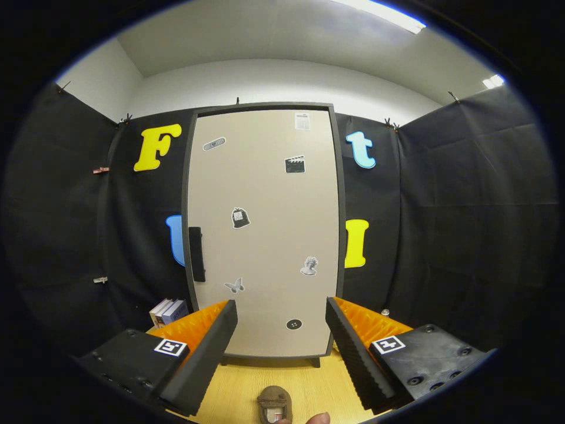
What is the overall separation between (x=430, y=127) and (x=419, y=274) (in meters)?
0.929

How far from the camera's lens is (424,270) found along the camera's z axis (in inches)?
30.60

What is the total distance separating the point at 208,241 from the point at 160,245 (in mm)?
635

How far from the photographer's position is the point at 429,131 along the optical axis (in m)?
0.728

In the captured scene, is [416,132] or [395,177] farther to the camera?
[395,177]

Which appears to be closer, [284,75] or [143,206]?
[143,206]

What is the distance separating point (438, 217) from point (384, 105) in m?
1.015

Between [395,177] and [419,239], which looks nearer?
[419,239]

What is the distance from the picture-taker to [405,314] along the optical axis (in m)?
0.808

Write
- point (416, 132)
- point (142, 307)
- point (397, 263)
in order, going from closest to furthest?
point (142, 307) → point (416, 132) → point (397, 263)

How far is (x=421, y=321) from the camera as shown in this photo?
67.1 cm

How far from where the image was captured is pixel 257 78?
1003 mm

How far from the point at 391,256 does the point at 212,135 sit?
1.177 metres

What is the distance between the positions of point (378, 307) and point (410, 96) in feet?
6.492

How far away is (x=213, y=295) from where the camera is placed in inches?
14.51

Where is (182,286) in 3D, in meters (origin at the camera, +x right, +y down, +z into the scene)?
(-0.498, 0.420, 0.801)

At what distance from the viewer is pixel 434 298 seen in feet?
2.124

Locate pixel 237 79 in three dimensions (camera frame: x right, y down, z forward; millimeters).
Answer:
(-302, -1037, 986)

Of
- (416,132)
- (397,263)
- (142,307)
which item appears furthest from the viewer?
(397,263)

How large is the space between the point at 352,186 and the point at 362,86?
0.966 meters

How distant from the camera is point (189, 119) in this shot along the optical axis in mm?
891

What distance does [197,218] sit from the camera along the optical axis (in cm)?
37.9

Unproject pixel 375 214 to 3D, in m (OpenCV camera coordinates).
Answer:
(0.560, 0.014, 1.065)
